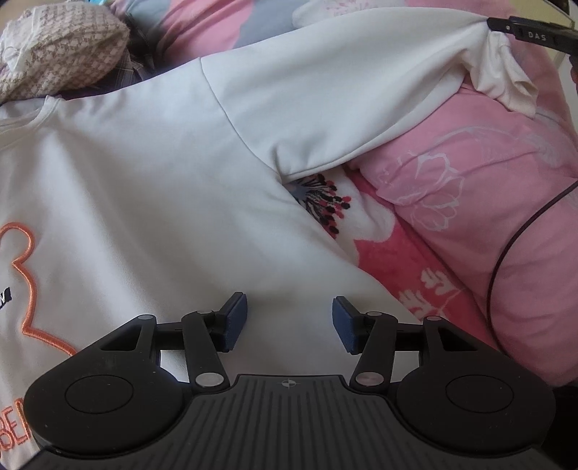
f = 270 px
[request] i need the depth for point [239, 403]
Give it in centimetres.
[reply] Around 5 centimetres.
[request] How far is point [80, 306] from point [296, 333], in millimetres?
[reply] About 128 millimetres apart.
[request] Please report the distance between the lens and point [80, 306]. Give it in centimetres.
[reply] Its depth is about 11 centimetres.
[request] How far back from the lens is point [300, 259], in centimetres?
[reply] I'd estimate 18 centimetres.
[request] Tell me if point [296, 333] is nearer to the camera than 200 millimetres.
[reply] yes
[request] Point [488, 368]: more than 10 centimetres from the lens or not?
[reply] no
